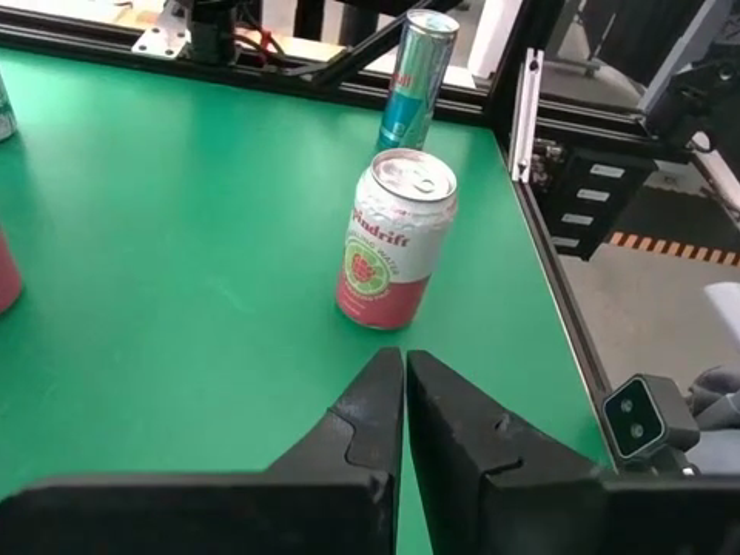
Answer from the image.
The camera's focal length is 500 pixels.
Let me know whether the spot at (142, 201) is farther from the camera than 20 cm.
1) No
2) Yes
2) Yes
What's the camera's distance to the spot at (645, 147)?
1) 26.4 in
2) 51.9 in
1) 26.4 in
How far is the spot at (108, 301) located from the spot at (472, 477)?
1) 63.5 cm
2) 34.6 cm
2) 34.6 cm
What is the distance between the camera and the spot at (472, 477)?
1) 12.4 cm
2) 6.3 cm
2) 6.3 cm
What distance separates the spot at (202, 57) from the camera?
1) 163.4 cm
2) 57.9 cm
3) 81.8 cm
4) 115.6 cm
2) 57.9 cm
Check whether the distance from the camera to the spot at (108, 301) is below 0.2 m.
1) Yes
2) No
2) No
